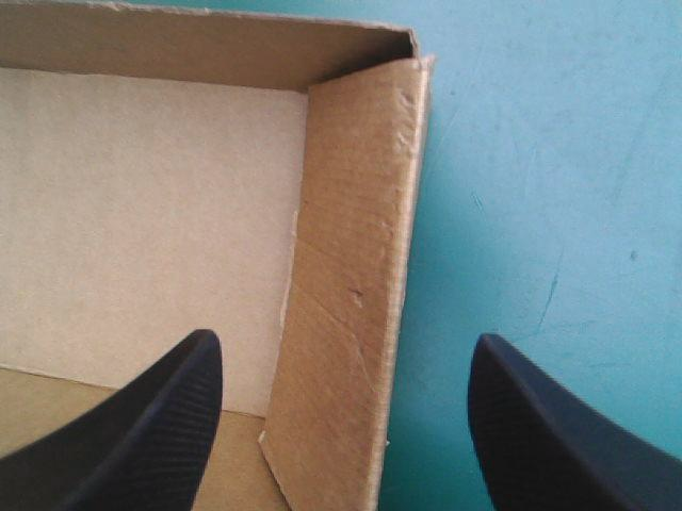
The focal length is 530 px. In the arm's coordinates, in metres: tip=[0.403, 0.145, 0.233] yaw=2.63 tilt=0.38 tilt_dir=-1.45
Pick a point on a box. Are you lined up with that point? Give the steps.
Box: at (209, 167)
Where the gripper would land: (409, 279)
Gap right in the picture: about -0.108 m
Gap up in the picture: about 0.055 m
Picture right, in the arm's axes = (cos(yaw), sin(yaw)) = (cos(2.63), sin(2.63)) = (-0.872, 0.490)
Picture up, in the arm's axes = (-sin(yaw), cos(yaw)) = (-0.490, -0.872)
Move = gap right * picture right + gap up * picture up = -0.108 * (-0.872, 0.490) + 0.055 * (-0.490, -0.872) = (0.067, -0.101) m
New position = tip + move = (0.403, 0.145) + (0.067, -0.101) = (0.470, 0.044) m
Length of the move = sqrt(0.067^2 + (-0.101)^2) = 0.121 m
Lined up (within 0.02 m)? 0.121 >= 0.02, so no
